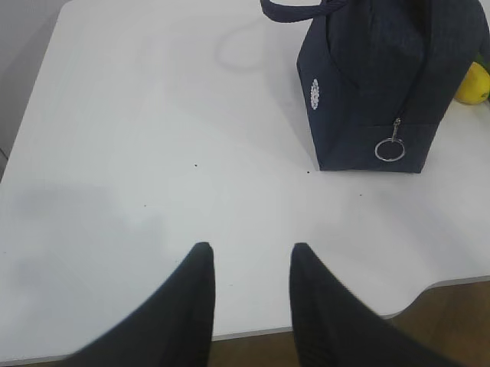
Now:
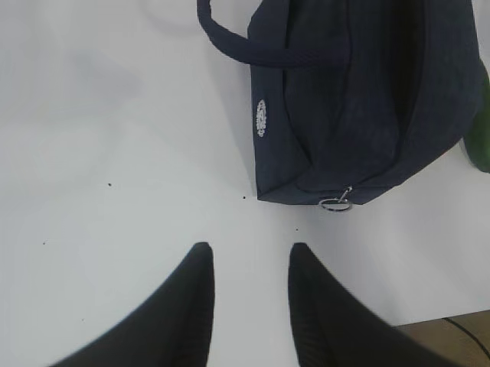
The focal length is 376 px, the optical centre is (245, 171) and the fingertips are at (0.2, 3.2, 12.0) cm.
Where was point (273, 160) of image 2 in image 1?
[329, 115]
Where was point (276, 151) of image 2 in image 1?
[330, 104]
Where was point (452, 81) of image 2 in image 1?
out of view
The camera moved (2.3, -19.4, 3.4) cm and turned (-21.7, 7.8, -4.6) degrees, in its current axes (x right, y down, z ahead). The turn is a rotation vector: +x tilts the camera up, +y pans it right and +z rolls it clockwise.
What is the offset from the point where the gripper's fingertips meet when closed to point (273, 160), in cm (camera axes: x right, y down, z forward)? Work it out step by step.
Same point in image 1: (329, 115)
Lens distortion: small
Corrected for the turn = (329, 115) rotated by (21.7, -7.8, 4.6) degrees = (295, -38)
Disparity in y = -38 - 160 = -198 px
Pixels from centre = -38 - 171 = -209 px
Depth = (focal length * move down - pixels from centre * move ahead) / disparity = (376 * (-19.4) - (-209) * 3.4) / (-198) = (-7294.4 - (-710.6)) / (-198) = -6583.8 / (-198) = 33.3 cm
Right of the camera = (x - centre x) * depth / focal length = (273 - 245) * 33.3 / 376 = 2.5 cm
Down from the camera = (y - centre y) * depth / focal length = (160 - 171) * 33.3 / 376 = -1.0 cm
Offset = (right, down, depth) - fingertips = (2.5, -1.0, 33.3) - (0.2, 3.2, 12.0) = (2.3, -4.2, 21.3) cm
Would the fingertips close on that exact spot? no
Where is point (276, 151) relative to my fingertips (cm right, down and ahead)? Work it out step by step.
Same point in image 1: (330, 104)
Lens distortion: small
Corrected for the turn = (330, 104) rotated by (21.7, -7.8, 4.6) degrees = (298, -52)
Disparity in y = -52 - 151 = -203 px
Pixels from centre = -52 - 171 = -223 px
Depth = (focal length * move down - pixels from centre * move ahead) / disparity = (376 * (-19.4) - (-223) * 3.4) / (-203) = (-7294.4 - (-758.2)) / (-203) = -6536.2 / (-203) = 32.2 cm
Right of the camera = (x - centre x) * depth / focal length = (276 - 245) * 32.2 / 376 = 2.7 cm
Down from the camera = (y - centre y) * depth / focal length = (151 - 171) * 32.2 / 376 = -1.7 cm
Offset = (right, down, depth) - fingertips = (2.7, -1.7, 32.2) - (0.2, 3.2, 12.0) = (2.5, -4.9, 20.2) cm
Would the fingertips close on that exact spot? no
